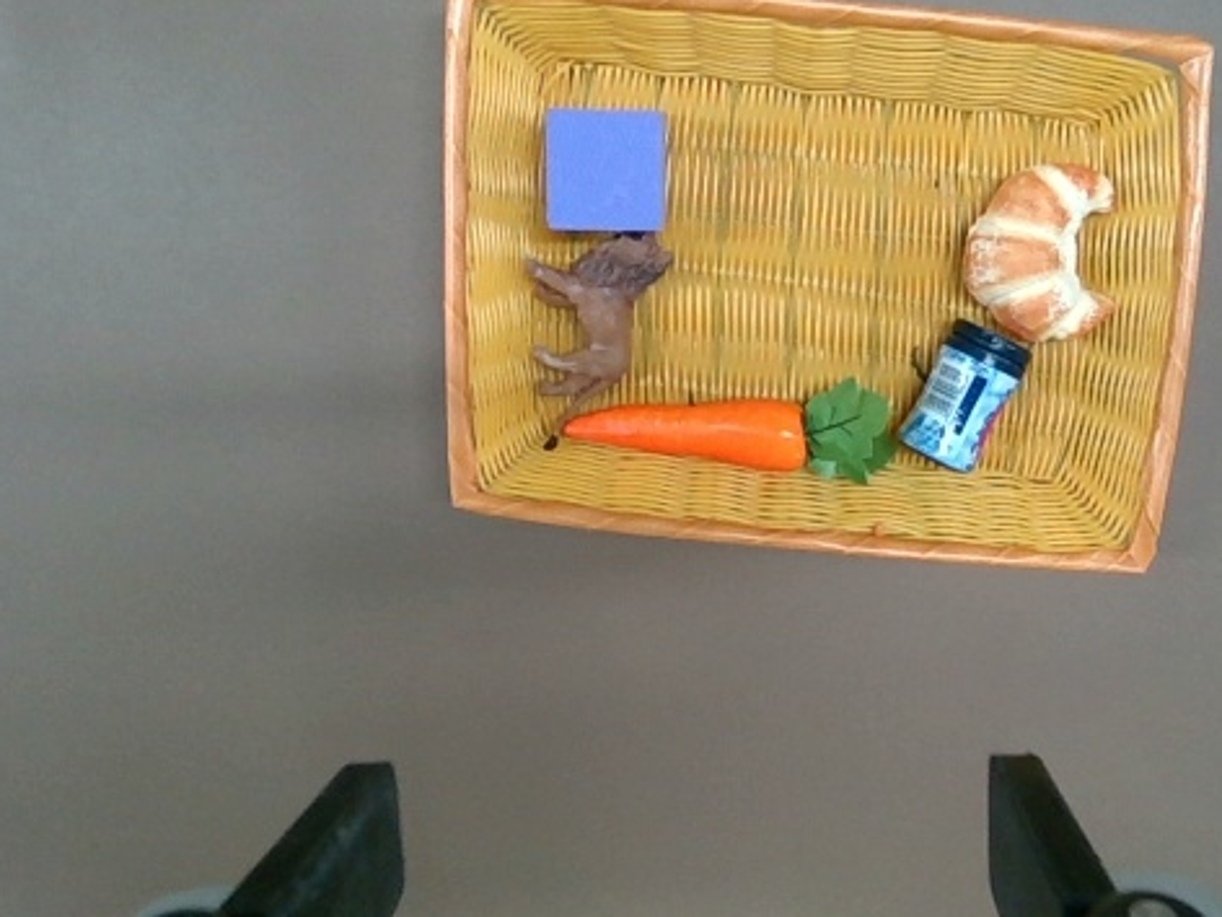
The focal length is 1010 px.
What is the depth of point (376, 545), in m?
0.607
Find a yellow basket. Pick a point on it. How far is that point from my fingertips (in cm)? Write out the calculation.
Where the fingertips would meet: pixel (699, 773), depth: about 16.4 cm
Yellow basket: pixel (842, 133), depth: about 57.2 cm
Ahead = object depth - fingertip depth = 57.2 - 16.4 = 40.8 cm
Right of the fingertips: about 5.5 cm
Down from the fingertips: about -21.7 cm
Distance = sqrt(ahead^2 + right^2 + down^2) = sqrt(40.8^2 + 5.5^2 + (-21.7)^2) = 46.5 cm
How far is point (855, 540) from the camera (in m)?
0.550
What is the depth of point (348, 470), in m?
0.601
